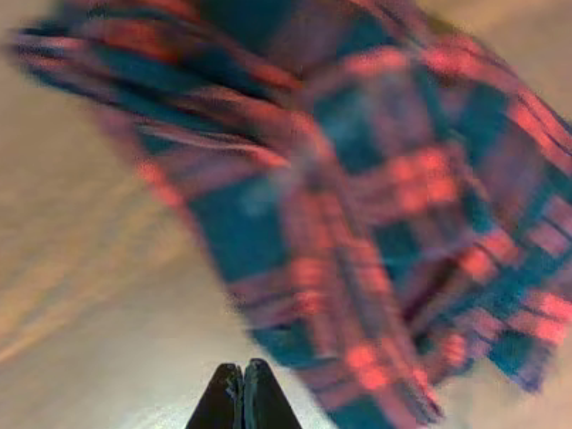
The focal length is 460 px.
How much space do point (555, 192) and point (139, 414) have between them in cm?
26.2

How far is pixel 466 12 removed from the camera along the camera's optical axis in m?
0.299

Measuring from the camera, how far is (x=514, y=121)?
0.251 m

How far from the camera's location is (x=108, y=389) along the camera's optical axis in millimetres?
263

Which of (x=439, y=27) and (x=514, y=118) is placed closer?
(x=514, y=118)

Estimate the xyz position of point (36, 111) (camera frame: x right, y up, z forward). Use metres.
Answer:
(-0.153, 0.063, 0.270)

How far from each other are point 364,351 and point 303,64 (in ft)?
0.498

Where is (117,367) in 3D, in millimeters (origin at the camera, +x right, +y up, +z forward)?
(-101, -92, 265)

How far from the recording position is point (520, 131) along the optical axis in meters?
0.251

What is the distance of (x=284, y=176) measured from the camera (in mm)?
239

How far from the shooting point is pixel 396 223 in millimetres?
239

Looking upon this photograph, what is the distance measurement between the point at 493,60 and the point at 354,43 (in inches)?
2.94

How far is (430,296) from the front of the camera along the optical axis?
239 millimetres

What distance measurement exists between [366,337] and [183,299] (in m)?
0.109

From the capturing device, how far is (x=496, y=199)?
24.5 centimetres

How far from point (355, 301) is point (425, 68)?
126 millimetres

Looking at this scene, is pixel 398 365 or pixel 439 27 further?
pixel 439 27

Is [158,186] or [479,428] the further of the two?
[479,428]

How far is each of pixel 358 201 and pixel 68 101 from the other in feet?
0.602

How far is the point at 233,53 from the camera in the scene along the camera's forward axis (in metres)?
0.246

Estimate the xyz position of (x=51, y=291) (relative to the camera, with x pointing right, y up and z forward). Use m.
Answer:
(-0.141, -0.047, 0.264)
